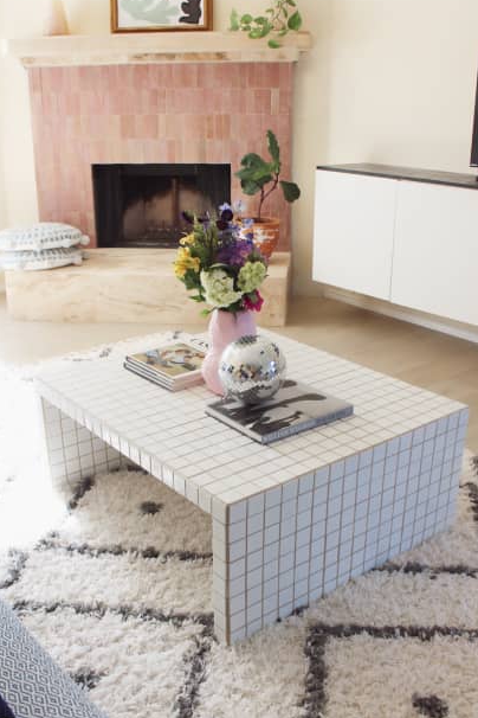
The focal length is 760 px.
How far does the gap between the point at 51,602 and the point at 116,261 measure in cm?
272

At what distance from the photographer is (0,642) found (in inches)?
47.8

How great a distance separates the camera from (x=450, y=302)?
3.40m

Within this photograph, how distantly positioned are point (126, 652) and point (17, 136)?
374 centimetres

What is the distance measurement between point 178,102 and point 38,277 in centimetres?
126

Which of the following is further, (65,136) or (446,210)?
(65,136)

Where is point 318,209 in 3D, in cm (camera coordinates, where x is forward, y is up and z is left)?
(392, 78, -41)

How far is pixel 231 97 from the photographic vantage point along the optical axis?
4.19 m

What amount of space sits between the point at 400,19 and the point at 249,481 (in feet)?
9.72

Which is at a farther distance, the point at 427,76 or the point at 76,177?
the point at 76,177

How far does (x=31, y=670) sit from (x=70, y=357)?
236 centimetres

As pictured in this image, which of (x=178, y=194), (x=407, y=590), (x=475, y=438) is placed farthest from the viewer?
(x=178, y=194)

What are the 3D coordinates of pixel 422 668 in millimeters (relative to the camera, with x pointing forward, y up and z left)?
(1581, -654, -389)

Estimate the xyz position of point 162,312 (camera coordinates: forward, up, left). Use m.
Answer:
(3.96, 0.24, 0.40)

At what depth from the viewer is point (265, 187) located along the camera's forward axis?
14.2 ft

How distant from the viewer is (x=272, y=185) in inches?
169

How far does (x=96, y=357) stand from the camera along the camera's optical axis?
3431mm

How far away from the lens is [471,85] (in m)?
3.48

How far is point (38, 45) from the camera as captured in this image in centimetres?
412

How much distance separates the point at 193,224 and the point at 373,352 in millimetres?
1805

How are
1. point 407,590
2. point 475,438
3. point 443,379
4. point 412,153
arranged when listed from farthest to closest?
point 412,153, point 443,379, point 475,438, point 407,590

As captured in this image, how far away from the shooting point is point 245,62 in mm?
4089
